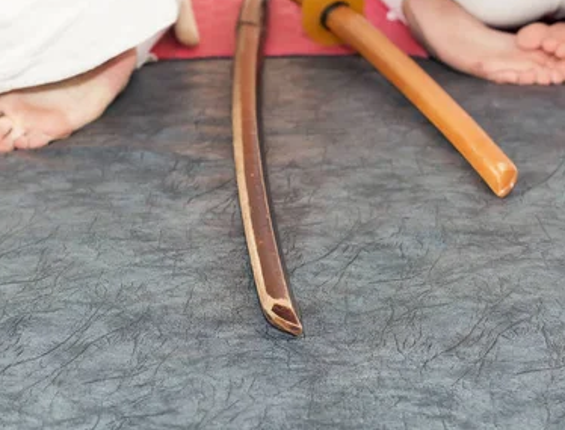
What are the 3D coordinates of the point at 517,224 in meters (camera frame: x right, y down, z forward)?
(0.27, 0.01, 1.15)

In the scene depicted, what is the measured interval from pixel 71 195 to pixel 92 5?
26 cm

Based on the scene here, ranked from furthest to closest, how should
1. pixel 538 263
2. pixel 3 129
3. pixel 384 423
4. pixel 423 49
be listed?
pixel 423 49 → pixel 3 129 → pixel 538 263 → pixel 384 423

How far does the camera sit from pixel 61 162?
1.28m

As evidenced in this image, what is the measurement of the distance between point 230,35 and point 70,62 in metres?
0.41

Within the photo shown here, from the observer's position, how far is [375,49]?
4.67 ft

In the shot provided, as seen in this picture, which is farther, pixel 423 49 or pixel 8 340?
pixel 423 49

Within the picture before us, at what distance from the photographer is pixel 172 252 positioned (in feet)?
3.62

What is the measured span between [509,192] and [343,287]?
0.28m

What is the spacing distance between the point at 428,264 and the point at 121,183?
0.40 meters

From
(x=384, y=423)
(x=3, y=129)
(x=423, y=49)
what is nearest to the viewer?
(x=384, y=423)

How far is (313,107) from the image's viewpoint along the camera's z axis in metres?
1.42

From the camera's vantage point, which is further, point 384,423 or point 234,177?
point 234,177

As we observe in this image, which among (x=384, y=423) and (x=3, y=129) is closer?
(x=384, y=423)

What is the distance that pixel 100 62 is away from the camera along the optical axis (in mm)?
1327

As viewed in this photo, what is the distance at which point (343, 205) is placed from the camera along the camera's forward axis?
1.19 metres

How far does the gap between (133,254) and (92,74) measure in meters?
0.38

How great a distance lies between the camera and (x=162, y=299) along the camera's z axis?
3.37 ft

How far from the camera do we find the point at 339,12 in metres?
1.52

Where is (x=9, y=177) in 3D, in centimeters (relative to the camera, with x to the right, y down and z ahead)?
(-35, -5, 125)

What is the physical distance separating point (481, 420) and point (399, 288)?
0.20 meters

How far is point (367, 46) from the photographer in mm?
1438
